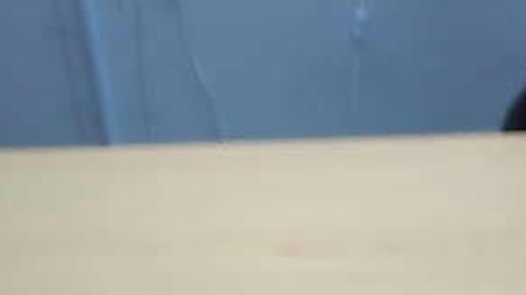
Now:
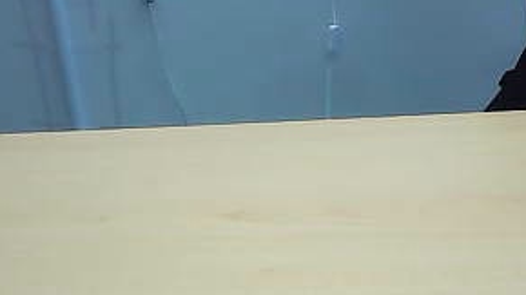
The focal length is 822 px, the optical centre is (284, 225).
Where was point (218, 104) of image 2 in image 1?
[244, 90]
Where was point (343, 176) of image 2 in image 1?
[390, 207]
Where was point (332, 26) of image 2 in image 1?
[360, 14]
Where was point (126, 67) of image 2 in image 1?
[152, 53]
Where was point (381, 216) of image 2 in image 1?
[432, 254]
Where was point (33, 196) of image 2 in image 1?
[82, 224]
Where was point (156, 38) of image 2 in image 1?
[183, 24]
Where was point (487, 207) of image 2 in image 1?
out of view
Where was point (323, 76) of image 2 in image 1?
[350, 64]
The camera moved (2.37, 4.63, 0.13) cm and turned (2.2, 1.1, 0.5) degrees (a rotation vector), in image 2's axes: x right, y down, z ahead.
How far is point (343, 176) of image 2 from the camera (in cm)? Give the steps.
Same point in image 1: (390, 207)
Lens distortion: small
With the camera's turn undone = (390, 207) rotated by (-2.2, -1.1, -0.5) degrees = (374, 238)
Parallax in y = 238 - 176 = 62 px
Pixels from centre = 238 - 225 = 13 px
Depth = (focal length * move down - pixels from centre * move ahead) / parallax = (822 * 4.63 - 13 * 0.13) / 62 = (3805.86 - 1.69) / 62 = 3804.17 / 62 = 61.4 cm
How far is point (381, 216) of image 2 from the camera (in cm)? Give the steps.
Same point in image 1: (432, 254)
Lens distortion: small
With the camera's turn undone = (432, 254) rotated by (-2.2, -1.1, -0.5) degrees = (416, 284)
Parallax in y = 284 - 216 = 68 px
Pixels from centre = 284 - 225 = 59 px
Depth = (focal length * move down - pixels from centre * move ahead) / parallax = (822 * 4.63 - 59 * 0.13) / 68 = (3805.86 - 7.67) / 68 = 3798.19 / 68 = 55.9 cm
